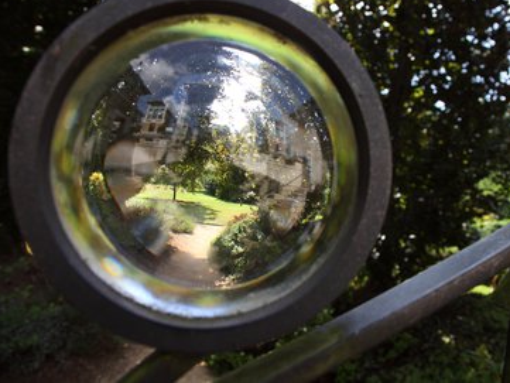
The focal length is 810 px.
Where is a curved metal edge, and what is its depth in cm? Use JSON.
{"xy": [88, 48], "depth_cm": 27.5}
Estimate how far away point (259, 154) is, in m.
0.40
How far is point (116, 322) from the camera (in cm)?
27.8
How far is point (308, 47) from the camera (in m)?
0.29
